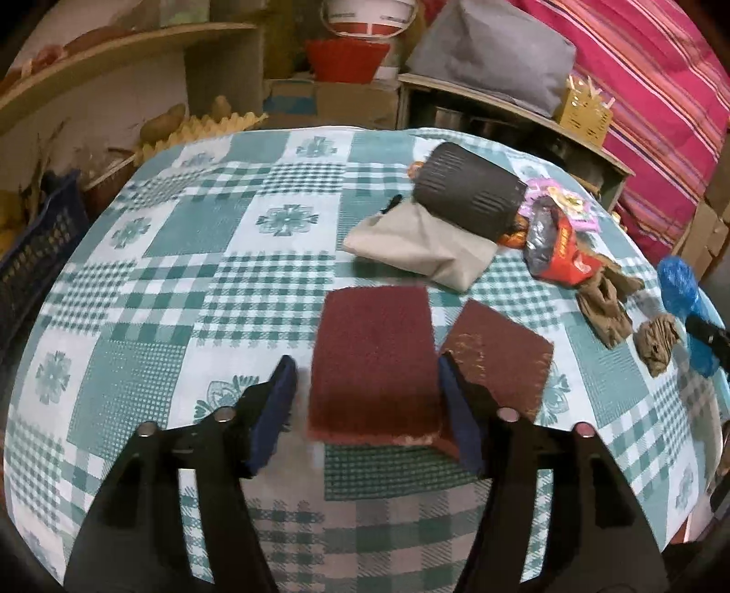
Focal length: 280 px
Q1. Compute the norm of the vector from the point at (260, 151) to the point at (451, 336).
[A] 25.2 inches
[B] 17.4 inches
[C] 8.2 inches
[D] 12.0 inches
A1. D

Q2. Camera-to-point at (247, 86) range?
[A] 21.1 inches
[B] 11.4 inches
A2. A

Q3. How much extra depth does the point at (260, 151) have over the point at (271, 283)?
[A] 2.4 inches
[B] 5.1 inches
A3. B

